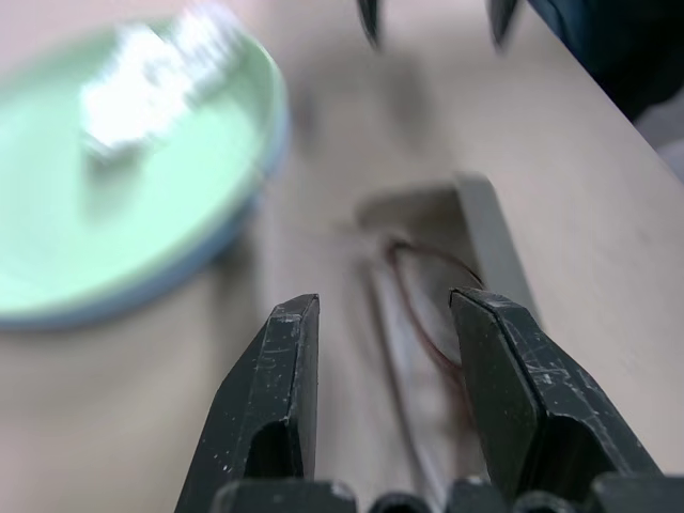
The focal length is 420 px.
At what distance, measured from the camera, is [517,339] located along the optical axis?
7.5cm

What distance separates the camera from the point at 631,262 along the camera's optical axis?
0.178 meters

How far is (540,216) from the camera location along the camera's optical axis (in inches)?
7.53

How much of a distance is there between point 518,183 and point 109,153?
0.698 feet

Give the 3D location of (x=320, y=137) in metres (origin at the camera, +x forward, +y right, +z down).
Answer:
(0.221, -0.012, -0.063)

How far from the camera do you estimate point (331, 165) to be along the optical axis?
21.3 cm

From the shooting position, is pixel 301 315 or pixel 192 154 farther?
pixel 192 154

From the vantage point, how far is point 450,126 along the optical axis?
0.725 ft

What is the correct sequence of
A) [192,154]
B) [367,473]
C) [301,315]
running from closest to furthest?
[301,315], [367,473], [192,154]

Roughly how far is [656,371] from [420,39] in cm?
21.3

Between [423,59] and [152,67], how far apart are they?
0.159 metres

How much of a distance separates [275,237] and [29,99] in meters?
0.183

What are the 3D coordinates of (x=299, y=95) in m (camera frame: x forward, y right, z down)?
(0.235, -0.024, -0.091)

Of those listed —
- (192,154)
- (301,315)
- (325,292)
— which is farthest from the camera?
(192,154)

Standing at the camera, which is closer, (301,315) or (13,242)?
(301,315)

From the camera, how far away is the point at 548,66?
0.237 meters

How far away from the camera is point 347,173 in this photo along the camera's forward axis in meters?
0.210

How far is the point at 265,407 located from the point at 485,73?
0.772ft

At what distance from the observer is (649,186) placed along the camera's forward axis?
19.6cm

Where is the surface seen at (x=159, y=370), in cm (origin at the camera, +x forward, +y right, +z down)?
(16.9, -7.3, 4.5)

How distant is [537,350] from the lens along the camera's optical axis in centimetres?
7.2

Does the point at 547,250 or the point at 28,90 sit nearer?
the point at 547,250
